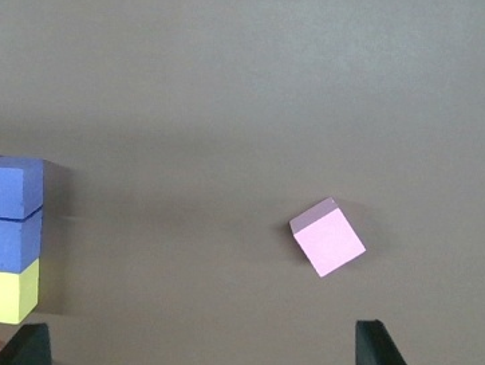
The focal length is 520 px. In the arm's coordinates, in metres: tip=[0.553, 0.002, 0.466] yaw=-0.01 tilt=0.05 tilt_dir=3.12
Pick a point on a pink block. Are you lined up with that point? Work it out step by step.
Pink block: pixel (326, 238)
Where the gripper would land: (245, 143)
Error right in the picture ≈ 0.091 m
Error up in the picture ≈ -0.099 m
Picture right, in the arm's axes = (cos(yaw), sin(yaw)) = (cos(-0.01), sin(-0.01)) = (1.000, -0.010)
Picture up, in the arm's axes = (-sin(yaw), cos(yaw)) = (0.010, 1.000)
Move = error right × picture right + error up × picture up = 0.091 × (1.000, -0.010) + (-0.099) × (0.010, 1.000) = (0.090, -0.100) m
New position = tip + move = (0.553, 0.002) + (0.090, -0.100) = (0.643, -0.098) m
Length of the move = √(0.090² + (-0.100)²) = 0.135 m
Lined up (within 0.02 m)? 0.135 ≥ 0.02, so no
